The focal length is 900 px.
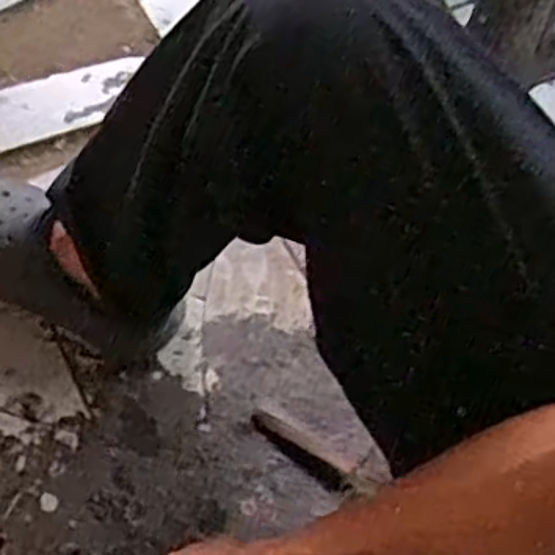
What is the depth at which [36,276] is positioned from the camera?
0.849 m

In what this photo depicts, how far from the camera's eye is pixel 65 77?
102.4cm

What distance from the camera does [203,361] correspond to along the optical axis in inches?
33.98

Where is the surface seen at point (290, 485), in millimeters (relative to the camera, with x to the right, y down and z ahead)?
(10, 187, 815)

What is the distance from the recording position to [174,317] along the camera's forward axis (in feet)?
2.867

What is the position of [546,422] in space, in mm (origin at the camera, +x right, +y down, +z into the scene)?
(131, 71, 451)

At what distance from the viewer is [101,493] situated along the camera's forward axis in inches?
31.53

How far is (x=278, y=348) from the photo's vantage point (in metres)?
0.877

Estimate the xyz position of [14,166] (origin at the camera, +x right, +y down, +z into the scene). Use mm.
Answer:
(-292, -122, 970)

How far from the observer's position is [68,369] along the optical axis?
33.67 inches

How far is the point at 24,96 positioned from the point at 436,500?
2.415 feet

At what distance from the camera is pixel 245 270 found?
90.2 centimetres

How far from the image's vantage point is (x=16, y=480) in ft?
2.622
